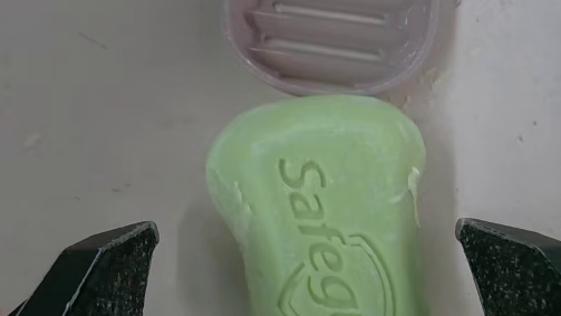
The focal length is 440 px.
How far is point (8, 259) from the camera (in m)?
0.110
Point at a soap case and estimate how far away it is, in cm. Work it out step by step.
Location: (326, 17)
Edges: (224, 18), (436, 18)
Apparent span = 436 - 224 = 212 px
Actual span ≈ 6.1 cm
Depth = focal length · actual span / apparent span = 440 · 6.1 / 212 = 12.7 cm
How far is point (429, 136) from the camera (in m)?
0.116
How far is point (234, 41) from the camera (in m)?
0.123
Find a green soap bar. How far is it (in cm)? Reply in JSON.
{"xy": [313, 175], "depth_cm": 9.0}
